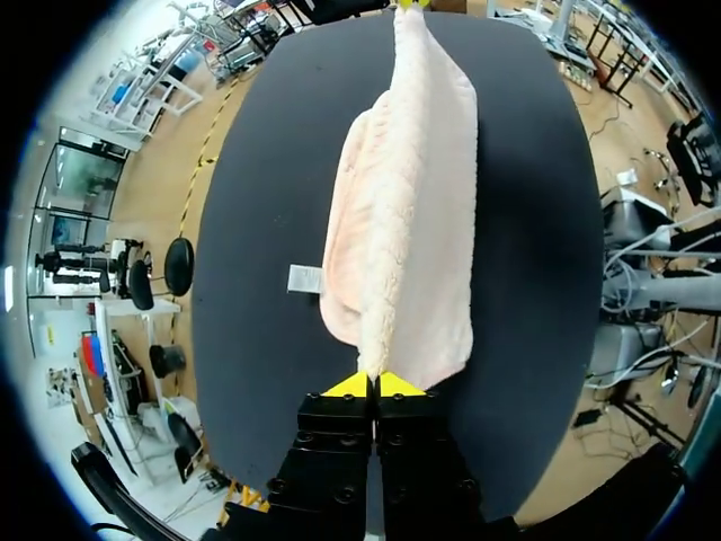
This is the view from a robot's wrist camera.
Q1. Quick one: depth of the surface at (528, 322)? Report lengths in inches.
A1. 9

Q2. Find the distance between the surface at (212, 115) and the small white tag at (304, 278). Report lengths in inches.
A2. 88

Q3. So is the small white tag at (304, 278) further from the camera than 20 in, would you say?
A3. No

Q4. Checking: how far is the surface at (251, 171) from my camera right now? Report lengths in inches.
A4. 13

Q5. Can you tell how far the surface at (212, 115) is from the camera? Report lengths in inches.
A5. 55

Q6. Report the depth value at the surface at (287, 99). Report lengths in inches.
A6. 13

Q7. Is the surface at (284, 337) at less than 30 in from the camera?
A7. Yes

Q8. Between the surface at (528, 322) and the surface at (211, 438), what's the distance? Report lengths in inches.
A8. 25

